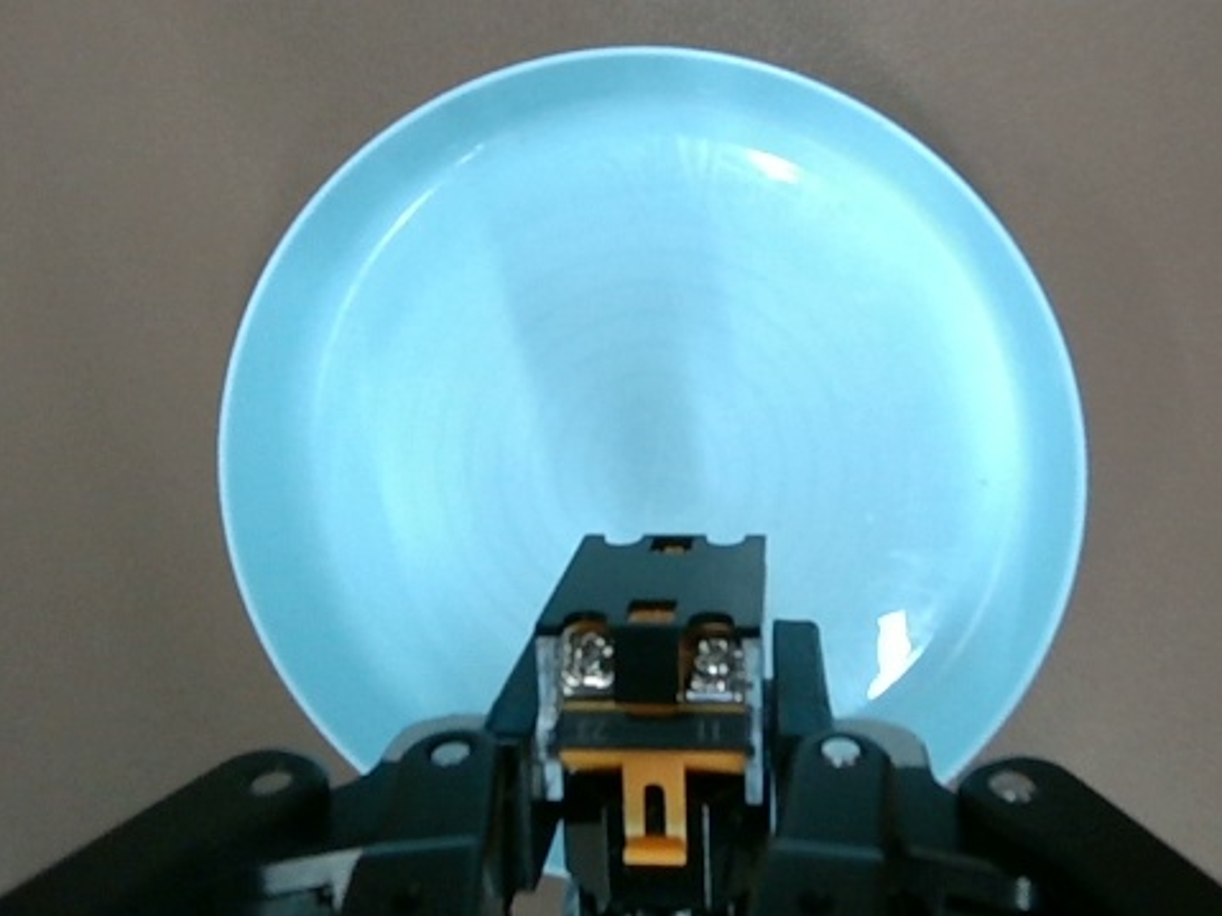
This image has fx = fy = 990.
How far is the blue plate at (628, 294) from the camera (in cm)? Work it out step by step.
True size ≈ 18.3 cm
Edges: (226, 401), (1080, 416)
Size in pixels = √((1080 - 226)² + (416 - 401)²) = 854 px
Distance from the camera = focal length × true size / size in pixels = 990 × 18.3 / 854 = 21.2 cm
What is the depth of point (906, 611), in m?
0.23
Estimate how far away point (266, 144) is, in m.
0.22
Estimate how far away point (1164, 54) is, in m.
0.22
